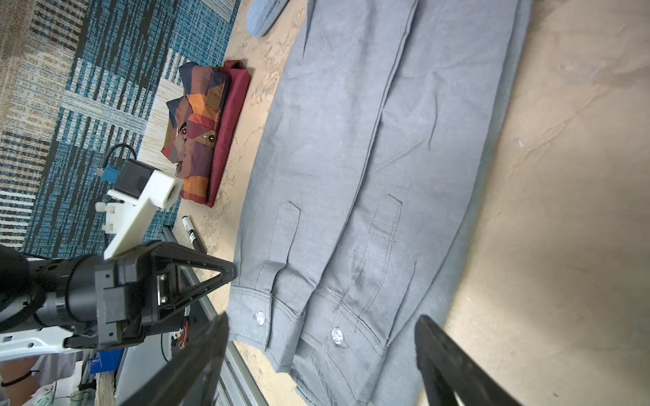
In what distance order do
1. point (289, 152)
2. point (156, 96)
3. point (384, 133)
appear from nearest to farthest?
1. point (384, 133)
2. point (289, 152)
3. point (156, 96)

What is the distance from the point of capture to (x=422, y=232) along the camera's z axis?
167 millimetres

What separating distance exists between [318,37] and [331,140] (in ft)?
0.460

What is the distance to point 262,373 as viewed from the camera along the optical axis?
10.85 inches

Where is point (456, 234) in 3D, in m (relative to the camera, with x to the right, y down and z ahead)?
(0.090, 0.021, 0.152)

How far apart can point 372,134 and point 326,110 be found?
0.235 feet

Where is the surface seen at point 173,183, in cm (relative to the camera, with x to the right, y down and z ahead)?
(-14.7, -1.6, 22.7)

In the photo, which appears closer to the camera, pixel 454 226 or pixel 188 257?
pixel 454 226

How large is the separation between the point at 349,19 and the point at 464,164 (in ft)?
0.678

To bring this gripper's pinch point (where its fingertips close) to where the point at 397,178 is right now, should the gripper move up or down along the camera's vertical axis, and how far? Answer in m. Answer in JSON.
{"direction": "up", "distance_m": 0.068}

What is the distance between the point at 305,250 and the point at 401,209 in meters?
0.105

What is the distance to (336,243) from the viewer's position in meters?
0.215

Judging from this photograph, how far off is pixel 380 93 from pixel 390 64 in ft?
0.087

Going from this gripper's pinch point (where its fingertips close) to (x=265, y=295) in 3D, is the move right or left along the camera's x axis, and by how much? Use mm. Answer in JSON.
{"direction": "left", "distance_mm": 56}

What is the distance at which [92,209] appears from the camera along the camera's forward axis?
21.91 inches

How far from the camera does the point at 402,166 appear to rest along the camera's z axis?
191 mm

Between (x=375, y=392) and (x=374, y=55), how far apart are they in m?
0.278

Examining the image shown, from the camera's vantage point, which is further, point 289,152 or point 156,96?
point 156,96

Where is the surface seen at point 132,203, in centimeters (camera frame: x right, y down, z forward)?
(-17.8, 0.3, 21.4)

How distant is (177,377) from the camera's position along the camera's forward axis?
0.207 feet

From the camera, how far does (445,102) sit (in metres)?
0.172

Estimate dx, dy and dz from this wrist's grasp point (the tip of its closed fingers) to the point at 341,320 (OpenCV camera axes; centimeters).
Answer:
(1.9, 4.8, 10.6)

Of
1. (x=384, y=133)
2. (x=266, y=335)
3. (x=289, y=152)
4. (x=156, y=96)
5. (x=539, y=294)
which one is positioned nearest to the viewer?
(x=539, y=294)

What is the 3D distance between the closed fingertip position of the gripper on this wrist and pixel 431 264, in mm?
101

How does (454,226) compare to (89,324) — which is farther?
(89,324)

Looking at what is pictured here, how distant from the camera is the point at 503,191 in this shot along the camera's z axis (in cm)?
15.2

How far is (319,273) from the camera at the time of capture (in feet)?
0.719
